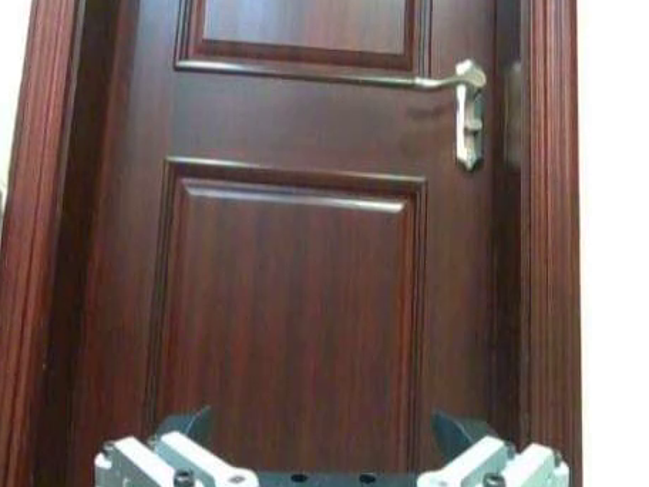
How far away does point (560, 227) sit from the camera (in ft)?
2.166

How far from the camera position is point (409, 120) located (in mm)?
801

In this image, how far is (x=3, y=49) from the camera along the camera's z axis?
2.272 feet

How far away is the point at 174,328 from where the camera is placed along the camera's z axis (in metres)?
0.735

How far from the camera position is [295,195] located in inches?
30.56

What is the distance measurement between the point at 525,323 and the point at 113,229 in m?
0.651

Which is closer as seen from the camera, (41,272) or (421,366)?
(41,272)

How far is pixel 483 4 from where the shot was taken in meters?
0.836

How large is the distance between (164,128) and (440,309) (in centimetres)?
51.7

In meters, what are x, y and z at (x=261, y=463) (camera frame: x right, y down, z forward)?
(-0.099, 0.261, 0.712)

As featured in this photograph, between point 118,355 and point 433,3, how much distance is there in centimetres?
70.2

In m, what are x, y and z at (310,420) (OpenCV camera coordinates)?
(-0.020, 0.212, 0.724)

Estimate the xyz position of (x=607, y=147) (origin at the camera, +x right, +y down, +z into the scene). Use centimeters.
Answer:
(41.8, -10.6, 70.3)

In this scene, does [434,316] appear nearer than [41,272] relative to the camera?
No

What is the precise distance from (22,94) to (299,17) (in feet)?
1.500

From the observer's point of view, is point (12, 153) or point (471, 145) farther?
point (471, 145)

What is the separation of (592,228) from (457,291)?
201 mm

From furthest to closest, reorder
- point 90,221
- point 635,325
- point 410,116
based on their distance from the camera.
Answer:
point 410,116, point 90,221, point 635,325

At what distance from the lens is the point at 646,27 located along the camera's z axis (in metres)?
0.734

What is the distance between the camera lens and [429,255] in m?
0.768

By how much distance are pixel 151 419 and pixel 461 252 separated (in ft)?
1.779

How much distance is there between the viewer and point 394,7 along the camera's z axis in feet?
2.729

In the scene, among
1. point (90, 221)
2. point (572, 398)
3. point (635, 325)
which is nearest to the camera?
point (572, 398)
